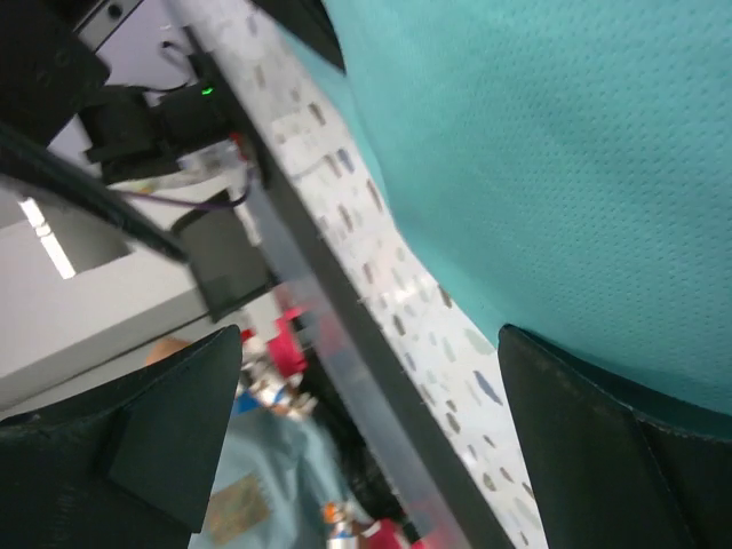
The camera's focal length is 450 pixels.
* **gripper tip distance to the teal fabric at [547, 136]:** 84 mm
